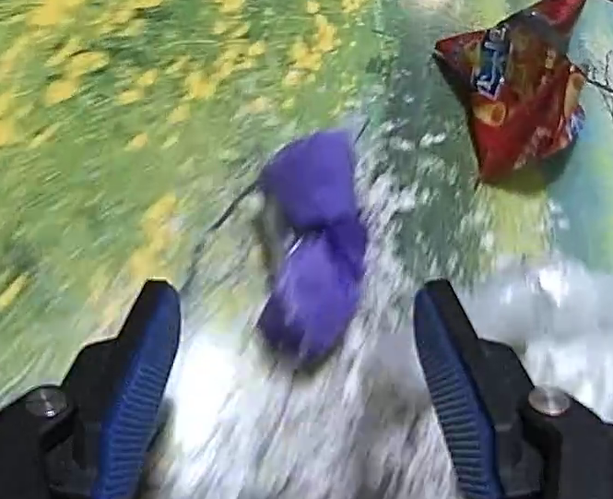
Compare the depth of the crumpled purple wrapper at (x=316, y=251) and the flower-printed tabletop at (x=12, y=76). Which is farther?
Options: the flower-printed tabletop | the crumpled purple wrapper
the flower-printed tabletop
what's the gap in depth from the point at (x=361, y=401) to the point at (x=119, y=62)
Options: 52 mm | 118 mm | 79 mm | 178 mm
52 mm
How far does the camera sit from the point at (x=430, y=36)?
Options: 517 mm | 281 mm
281 mm
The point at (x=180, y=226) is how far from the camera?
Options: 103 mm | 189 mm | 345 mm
189 mm
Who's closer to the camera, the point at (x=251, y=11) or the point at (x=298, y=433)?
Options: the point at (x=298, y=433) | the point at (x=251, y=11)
the point at (x=298, y=433)
